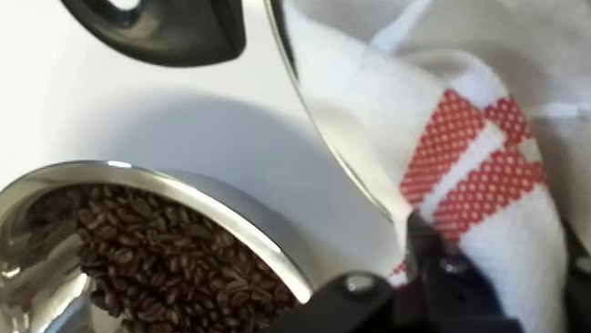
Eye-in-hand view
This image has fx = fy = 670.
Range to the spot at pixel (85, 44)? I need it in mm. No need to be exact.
about 359 mm
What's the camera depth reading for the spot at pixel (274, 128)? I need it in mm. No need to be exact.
about 344 mm
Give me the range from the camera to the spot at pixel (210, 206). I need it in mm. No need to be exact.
about 281 mm
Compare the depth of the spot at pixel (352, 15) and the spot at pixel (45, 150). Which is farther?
the spot at pixel (45, 150)
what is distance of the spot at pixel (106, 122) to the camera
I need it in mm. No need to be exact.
about 380 mm
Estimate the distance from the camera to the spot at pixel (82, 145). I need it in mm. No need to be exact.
about 394 mm
